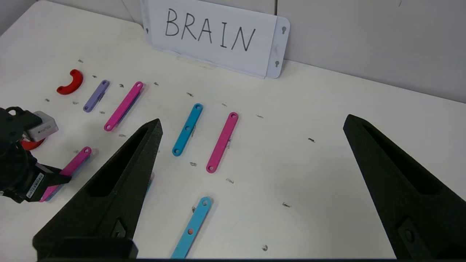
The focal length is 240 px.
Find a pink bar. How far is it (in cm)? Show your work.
Pixel: (214, 161)
Endpoints: (209, 172), (235, 112)
Span in pixels = sqrt((235 - 209)^2 + (172 - 112)^2) = 65 px
Physical span ≈ 12.8 cm
Distance = focal length * physical span / span in pixels = 240 * 12.8 / 65 = 47.3 cm
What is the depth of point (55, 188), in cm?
43.8
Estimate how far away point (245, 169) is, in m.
0.428
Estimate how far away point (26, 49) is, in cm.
64.7
